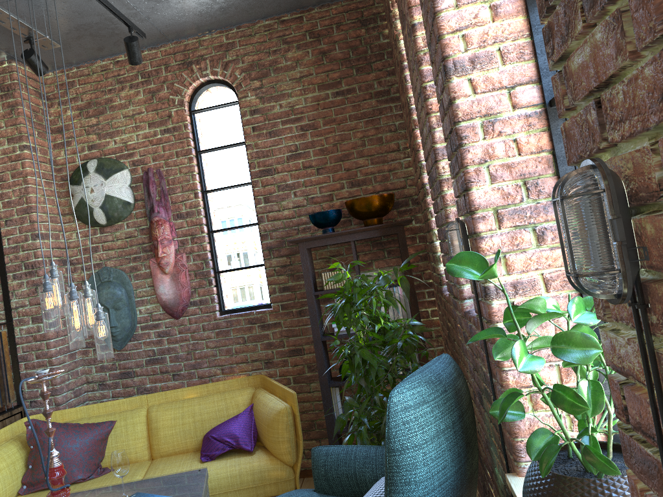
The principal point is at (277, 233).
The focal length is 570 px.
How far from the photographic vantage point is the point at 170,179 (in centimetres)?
429

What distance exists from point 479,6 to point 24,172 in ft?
11.4

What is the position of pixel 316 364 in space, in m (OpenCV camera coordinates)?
(0.26, 0.85, 3.70)

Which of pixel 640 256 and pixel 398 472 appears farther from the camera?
pixel 398 472

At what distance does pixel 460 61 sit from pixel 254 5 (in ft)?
8.67

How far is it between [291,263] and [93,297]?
1650mm

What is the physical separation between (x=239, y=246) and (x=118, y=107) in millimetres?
1429

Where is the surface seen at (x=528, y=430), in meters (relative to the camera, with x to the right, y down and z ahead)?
(0.70, 0.55, 1.59)

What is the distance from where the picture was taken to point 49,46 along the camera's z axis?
12.3 feet

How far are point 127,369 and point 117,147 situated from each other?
1690mm

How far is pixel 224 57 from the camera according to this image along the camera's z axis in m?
4.23

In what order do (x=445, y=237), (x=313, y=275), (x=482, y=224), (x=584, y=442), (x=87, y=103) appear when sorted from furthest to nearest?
1. (x=87, y=103)
2. (x=313, y=275)
3. (x=445, y=237)
4. (x=482, y=224)
5. (x=584, y=442)

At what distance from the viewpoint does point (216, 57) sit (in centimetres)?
424

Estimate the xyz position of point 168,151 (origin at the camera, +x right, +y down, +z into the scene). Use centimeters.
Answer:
(-83, -63, 431)

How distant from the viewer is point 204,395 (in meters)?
4.02

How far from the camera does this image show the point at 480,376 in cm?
207

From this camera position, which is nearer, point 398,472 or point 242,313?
point 398,472

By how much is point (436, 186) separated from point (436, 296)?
141 centimetres

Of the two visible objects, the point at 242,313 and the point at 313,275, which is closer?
the point at 313,275

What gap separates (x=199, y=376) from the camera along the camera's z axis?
4212 millimetres

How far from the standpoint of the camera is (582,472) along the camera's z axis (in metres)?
1.10

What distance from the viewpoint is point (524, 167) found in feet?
5.29

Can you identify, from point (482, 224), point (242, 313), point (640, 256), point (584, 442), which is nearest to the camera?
point (640, 256)
